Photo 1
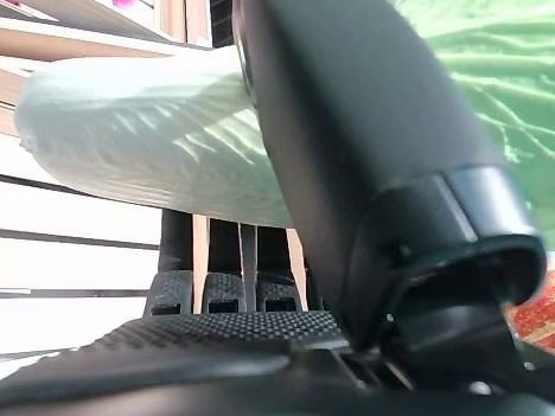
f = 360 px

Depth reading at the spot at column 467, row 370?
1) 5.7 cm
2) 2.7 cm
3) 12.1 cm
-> 1
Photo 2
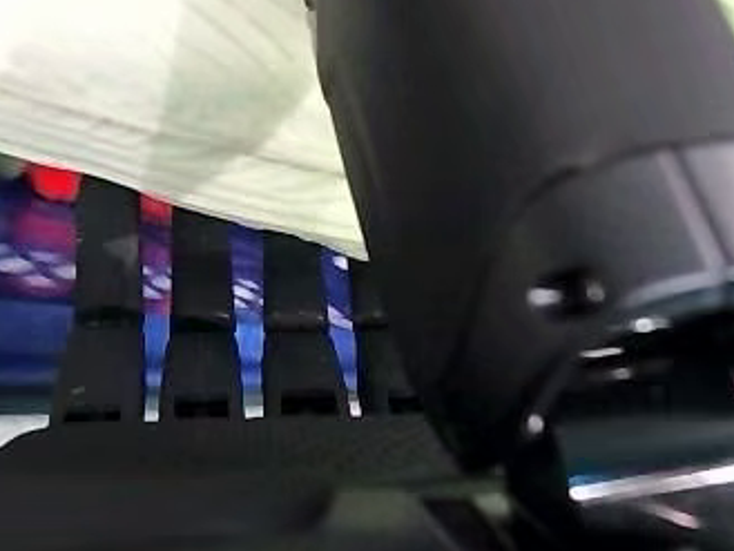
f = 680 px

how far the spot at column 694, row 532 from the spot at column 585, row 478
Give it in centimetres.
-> 0.9 cm.
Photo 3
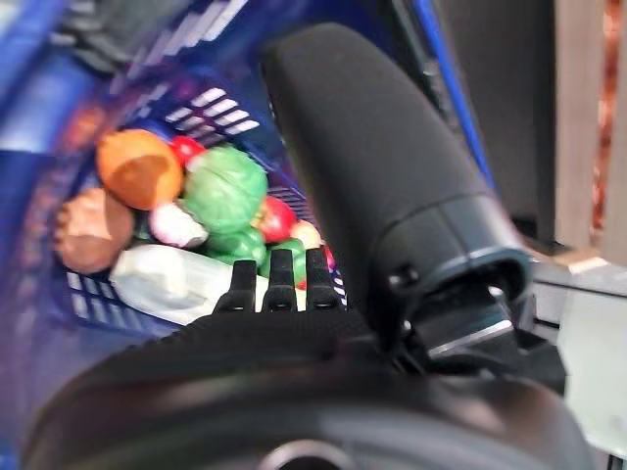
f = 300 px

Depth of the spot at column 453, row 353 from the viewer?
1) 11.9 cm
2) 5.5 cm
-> 2
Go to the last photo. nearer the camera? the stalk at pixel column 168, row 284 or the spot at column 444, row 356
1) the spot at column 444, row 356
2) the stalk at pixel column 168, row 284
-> 1
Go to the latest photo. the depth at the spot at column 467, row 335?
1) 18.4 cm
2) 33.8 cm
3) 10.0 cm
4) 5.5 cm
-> 4
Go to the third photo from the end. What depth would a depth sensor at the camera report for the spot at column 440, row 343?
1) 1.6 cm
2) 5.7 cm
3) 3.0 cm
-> 2
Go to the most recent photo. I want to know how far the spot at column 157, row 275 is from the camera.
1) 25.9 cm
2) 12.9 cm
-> 1
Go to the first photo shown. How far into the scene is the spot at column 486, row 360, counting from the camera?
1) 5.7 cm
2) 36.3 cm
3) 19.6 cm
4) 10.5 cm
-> 1
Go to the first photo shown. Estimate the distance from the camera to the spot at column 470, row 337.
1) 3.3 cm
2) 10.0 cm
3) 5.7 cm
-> 3
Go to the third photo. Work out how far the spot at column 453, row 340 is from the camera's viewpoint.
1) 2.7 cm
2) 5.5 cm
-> 2
